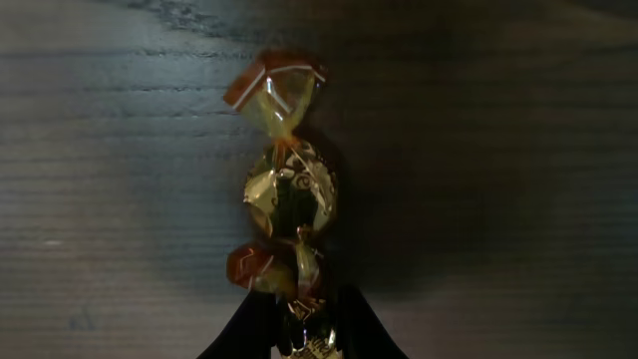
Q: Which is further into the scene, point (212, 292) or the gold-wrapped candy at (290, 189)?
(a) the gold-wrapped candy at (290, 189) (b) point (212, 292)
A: b
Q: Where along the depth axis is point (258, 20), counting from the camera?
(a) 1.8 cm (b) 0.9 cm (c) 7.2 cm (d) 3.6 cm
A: c
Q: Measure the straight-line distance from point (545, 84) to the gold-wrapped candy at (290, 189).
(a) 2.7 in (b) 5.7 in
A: a
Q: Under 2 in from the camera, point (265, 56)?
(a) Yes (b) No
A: b
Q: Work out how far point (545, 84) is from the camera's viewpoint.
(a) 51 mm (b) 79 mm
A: b
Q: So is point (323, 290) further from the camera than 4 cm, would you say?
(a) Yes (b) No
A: a
